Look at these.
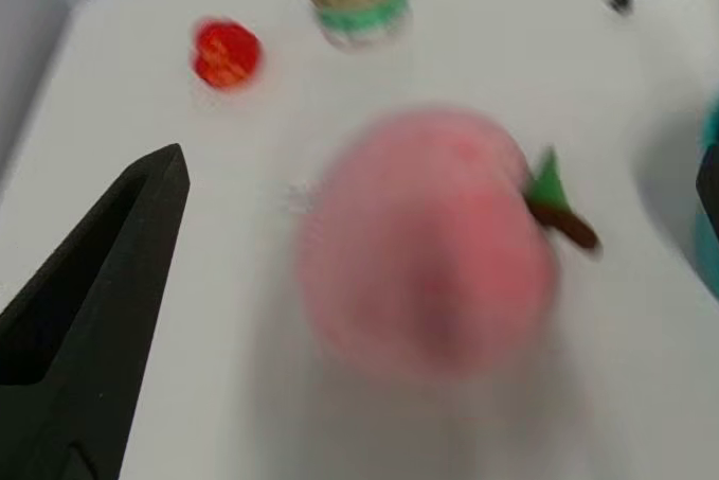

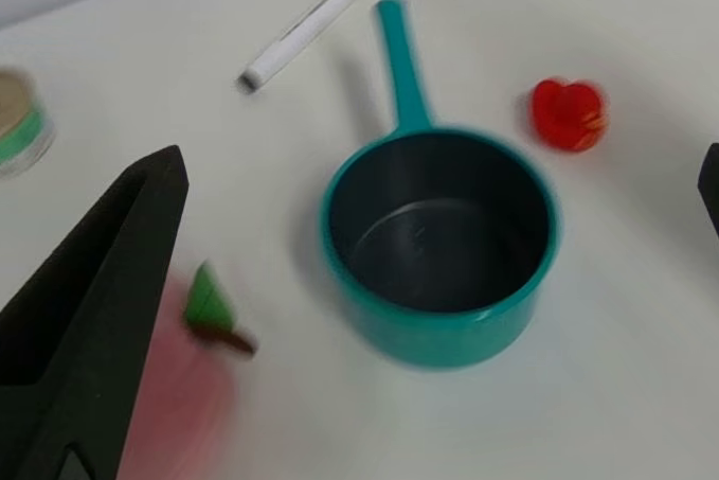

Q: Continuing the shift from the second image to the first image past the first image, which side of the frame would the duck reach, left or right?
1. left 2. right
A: 1
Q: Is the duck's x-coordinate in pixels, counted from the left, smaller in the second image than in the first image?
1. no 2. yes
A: 1
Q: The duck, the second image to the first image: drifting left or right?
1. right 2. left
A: 2
